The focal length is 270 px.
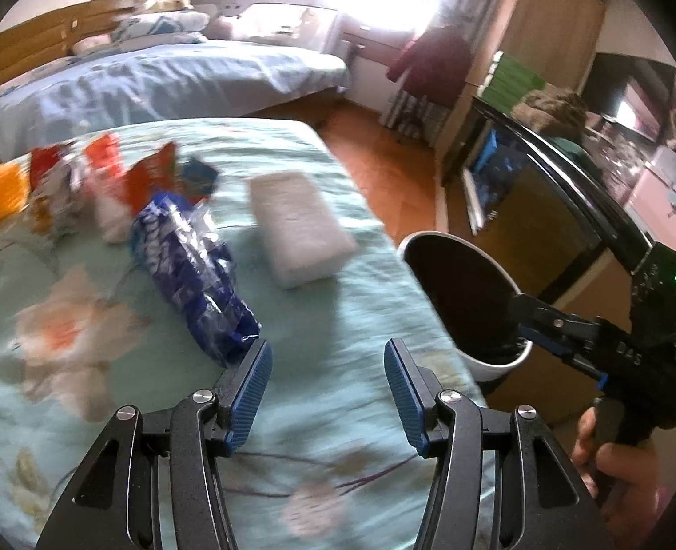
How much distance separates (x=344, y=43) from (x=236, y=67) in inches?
69.04

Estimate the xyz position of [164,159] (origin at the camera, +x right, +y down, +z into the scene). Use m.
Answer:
(-0.128, -0.086, 0.161)

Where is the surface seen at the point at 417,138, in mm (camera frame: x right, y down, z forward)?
(727, -1217, 2185)

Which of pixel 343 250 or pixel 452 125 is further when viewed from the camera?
pixel 452 125

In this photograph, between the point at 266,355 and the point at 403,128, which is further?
the point at 403,128

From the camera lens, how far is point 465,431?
0.198ft

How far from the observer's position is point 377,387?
0.15m

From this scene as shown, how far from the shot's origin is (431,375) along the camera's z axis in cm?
9.0

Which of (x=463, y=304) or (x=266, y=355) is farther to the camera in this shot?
(x=463, y=304)

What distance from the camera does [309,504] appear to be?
95mm

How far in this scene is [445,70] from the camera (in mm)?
1473

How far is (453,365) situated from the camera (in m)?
0.17

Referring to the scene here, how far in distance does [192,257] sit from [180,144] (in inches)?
8.72

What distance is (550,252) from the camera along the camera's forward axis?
1.208 feet

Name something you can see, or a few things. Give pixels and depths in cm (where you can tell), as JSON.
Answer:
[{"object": "bin", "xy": [409, 249], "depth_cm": 31.9}, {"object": "bed", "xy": [160, 75], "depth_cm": 38.7}, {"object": "blue foil bag", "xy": [191, 267], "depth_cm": 11.9}, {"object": "dark glass cabinet", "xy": [547, 196]}, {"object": "white foam block", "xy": [298, 227], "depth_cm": 16.5}]

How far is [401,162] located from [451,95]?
75.1 cm

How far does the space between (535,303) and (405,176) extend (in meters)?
1.58

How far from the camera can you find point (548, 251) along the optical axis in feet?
1.23
